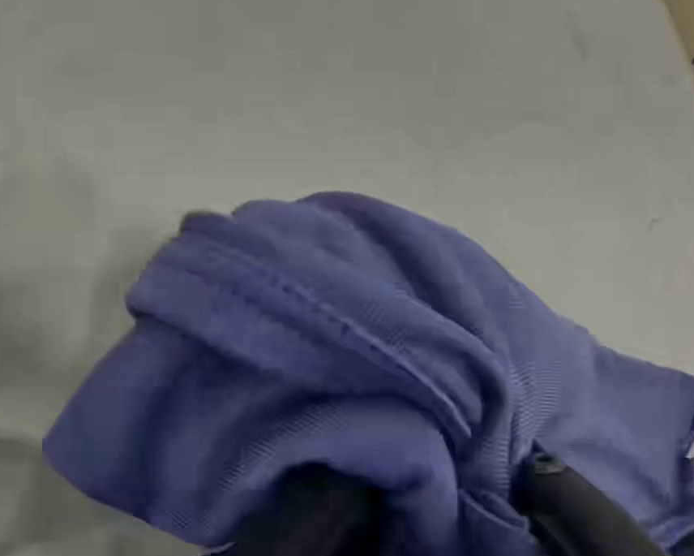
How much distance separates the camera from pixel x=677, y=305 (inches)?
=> 17.2 in.
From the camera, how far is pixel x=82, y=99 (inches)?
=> 4.1 in.
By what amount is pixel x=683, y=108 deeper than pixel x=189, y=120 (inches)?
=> 22.4 in.
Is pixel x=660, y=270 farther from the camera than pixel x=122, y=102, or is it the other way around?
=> Pixel x=660, y=270.
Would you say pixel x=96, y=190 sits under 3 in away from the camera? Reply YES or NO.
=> NO.
